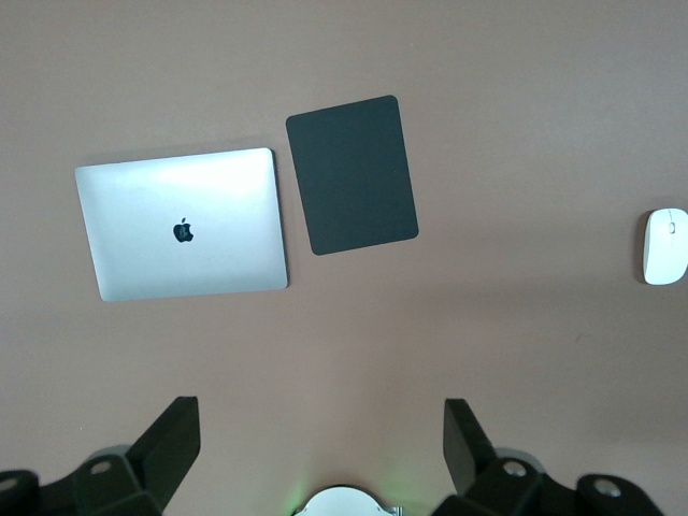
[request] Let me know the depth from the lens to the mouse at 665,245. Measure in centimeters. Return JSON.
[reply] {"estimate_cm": 59.2}
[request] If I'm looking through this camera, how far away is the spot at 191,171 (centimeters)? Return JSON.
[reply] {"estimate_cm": 61.3}
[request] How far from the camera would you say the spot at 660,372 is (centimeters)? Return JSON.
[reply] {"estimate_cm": 65.4}
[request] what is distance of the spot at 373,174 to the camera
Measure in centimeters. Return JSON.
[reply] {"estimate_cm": 61.0}
